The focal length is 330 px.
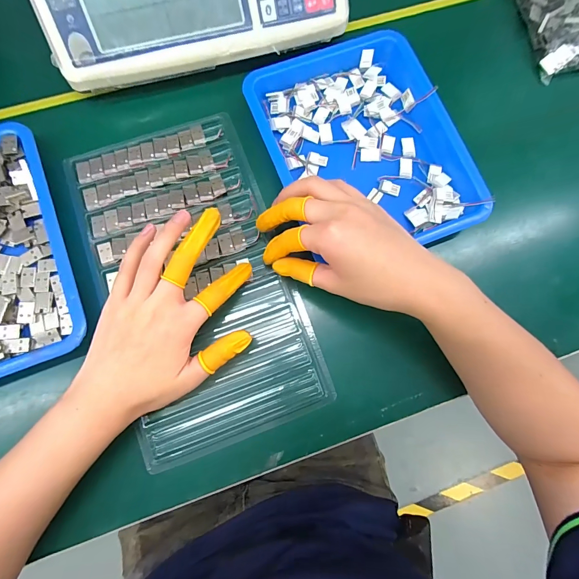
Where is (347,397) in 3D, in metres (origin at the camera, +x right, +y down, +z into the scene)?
(0.051, 0.095, 0.289)

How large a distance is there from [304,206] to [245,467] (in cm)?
21.7

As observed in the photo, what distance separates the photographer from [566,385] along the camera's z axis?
250 mm

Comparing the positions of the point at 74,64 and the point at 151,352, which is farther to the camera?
the point at 74,64

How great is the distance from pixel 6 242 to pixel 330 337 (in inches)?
11.85

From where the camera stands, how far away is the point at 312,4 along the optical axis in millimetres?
311

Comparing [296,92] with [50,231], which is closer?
[50,231]

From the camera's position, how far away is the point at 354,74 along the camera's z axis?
342 mm

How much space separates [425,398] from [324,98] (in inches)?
11.94

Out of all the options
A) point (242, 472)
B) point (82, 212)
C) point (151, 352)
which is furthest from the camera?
point (82, 212)

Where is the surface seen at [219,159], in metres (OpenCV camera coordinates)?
(-0.068, -0.126, 0.321)

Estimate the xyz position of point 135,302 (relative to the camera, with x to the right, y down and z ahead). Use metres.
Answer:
(-0.114, 0.009, 0.245)

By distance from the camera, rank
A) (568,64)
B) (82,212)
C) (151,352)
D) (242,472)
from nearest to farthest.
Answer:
(151,352) < (242,472) < (82,212) < (568,64)

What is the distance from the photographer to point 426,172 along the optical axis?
1.072ft

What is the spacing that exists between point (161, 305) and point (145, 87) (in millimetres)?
238

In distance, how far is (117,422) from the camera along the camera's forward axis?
243 millimetres

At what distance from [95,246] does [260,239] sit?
14.8 cm

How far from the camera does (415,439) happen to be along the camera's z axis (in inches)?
41.79

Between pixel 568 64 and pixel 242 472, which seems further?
pixel 568 64

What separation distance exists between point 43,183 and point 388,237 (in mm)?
296

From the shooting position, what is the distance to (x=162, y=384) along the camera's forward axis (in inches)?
9.74

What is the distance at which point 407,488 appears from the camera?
1.026 metres

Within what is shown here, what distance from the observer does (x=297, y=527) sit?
364 mm
